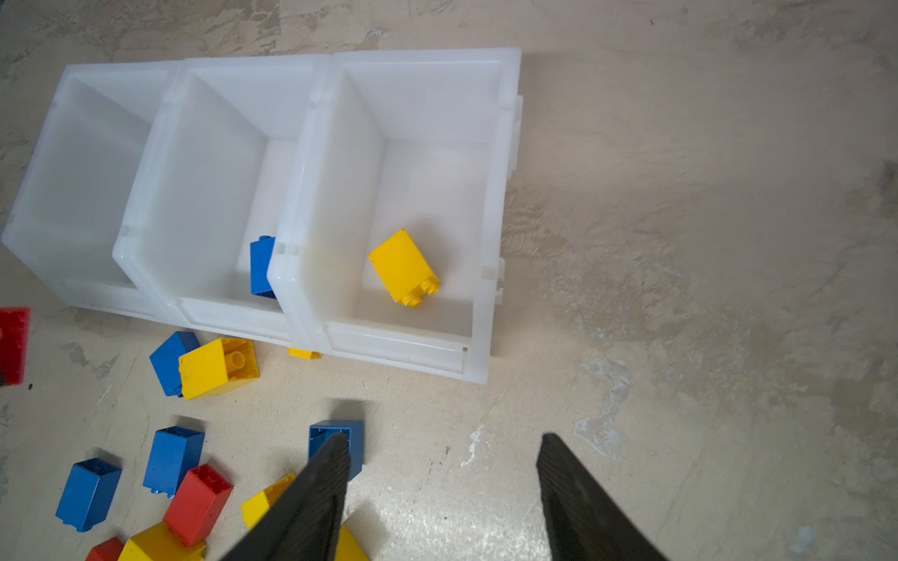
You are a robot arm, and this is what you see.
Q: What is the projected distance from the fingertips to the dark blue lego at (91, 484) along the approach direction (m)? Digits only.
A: 0.10
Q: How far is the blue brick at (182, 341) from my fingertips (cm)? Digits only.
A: 27
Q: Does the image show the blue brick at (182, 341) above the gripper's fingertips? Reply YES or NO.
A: YES
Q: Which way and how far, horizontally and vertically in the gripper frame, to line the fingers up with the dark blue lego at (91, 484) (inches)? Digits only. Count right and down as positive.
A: (-11, 7)
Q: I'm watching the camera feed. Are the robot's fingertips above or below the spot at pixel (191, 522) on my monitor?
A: above
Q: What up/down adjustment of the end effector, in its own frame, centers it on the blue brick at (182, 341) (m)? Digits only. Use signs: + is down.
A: 0.08
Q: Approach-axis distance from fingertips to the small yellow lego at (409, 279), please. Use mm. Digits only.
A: 128
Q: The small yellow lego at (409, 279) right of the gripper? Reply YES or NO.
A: NO
